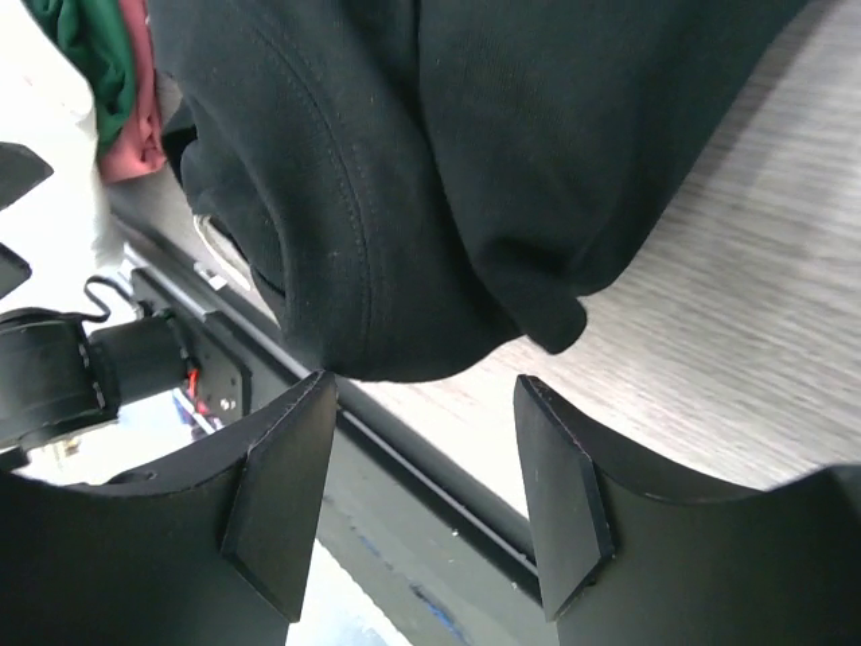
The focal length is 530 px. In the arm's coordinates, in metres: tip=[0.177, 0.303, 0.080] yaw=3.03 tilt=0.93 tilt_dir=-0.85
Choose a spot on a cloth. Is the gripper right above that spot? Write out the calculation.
Cloth: pixel (428, 174)
Spot straight below the gripper: (422, 386)
Offset right in the image ≈ 0.007 m
Offset up in the image ≈ 0.058 m
Image right, in the arm's axes = (cos(yaw), sin(yaw)) = (cos(3.03), sin(3.03)) = (-0.994, 0.111)
Image up, in the arm's axes = (-sin(yaw), cos(yaw)) = (-0.111, -0.994)
Move = offset right · image right + offset up · image up = 0.007 · (-0.994, 0.111) + 0.058 · (-0.111, -0.994) = (-0.013, -0.057) m
New position = tip + move = (0.177, 0.303) + (-0.013, -0.057) = (0.164, 0.246) m
Distance to move = √((-0.013)² + (-0.057)²) = 0.058 m
Lined up (within 0.02 m)? 0.058 ≥ 0.02, so no
